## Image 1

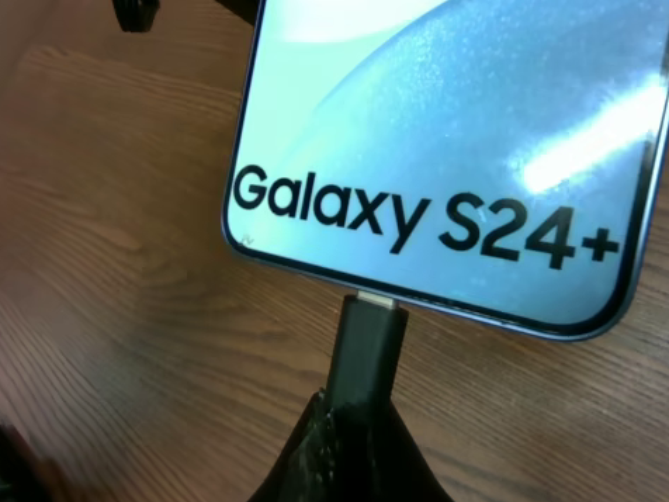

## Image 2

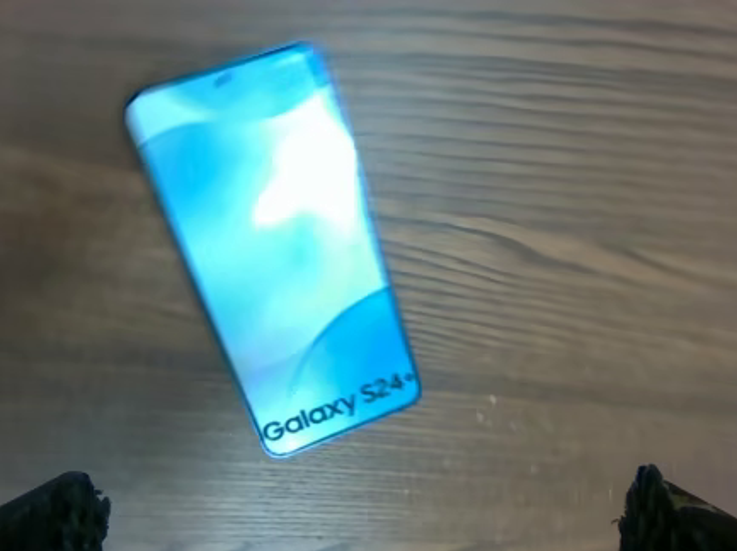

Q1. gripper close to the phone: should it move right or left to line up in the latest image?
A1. left

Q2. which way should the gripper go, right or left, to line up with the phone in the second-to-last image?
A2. right

